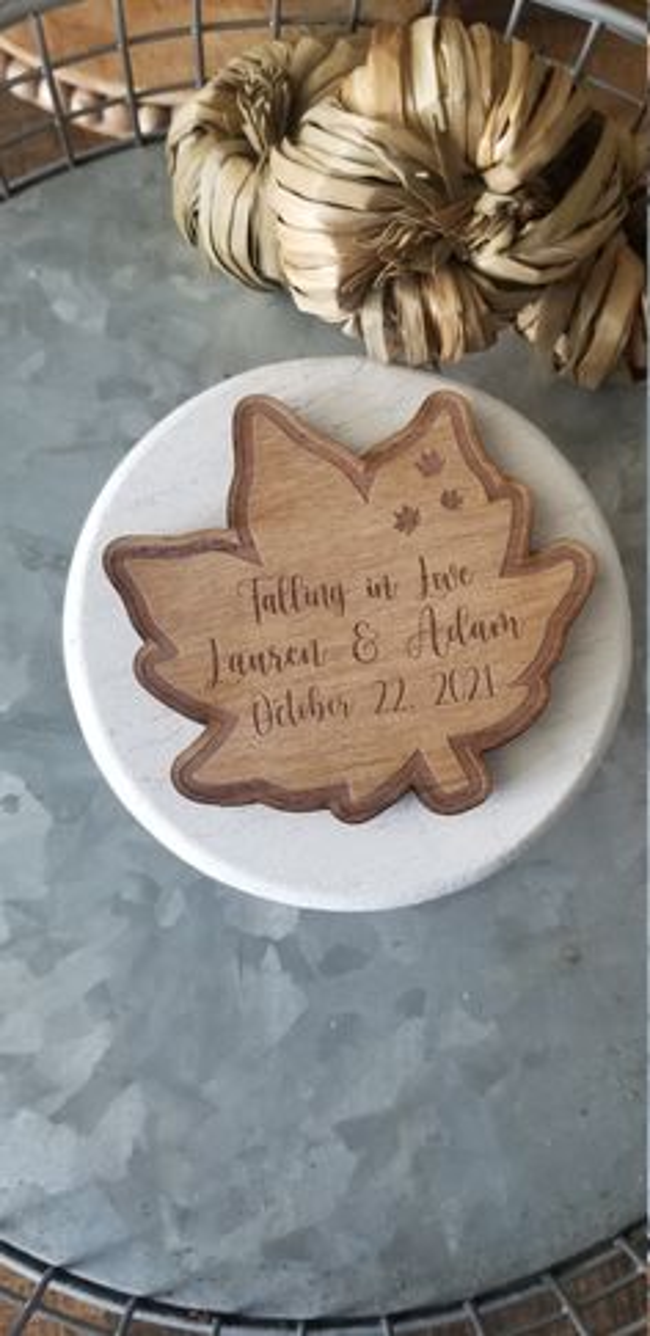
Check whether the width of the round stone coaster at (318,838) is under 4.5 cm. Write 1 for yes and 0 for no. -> 0
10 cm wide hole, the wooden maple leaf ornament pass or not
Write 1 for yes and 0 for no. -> 1
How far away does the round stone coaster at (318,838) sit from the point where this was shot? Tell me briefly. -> The distance between the lens and the round stone coaster at (318,838) is 40.0 cm.
